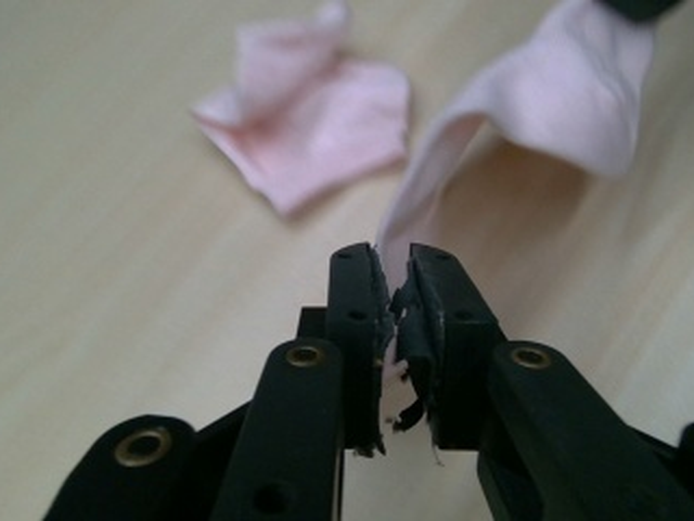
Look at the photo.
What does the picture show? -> A black robot gripper pinches a piece of light pink fabric above a pale wood-look surface, with another piece of pink fabric lying nearby.
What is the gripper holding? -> A light pink piece of fabric
What depth would a depth sensor at the camera report for the pink sock at (549, 103)? -> 139 mm
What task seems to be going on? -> The robot seems to be handling small pieces of fabric, perhaps to fold or sort them.
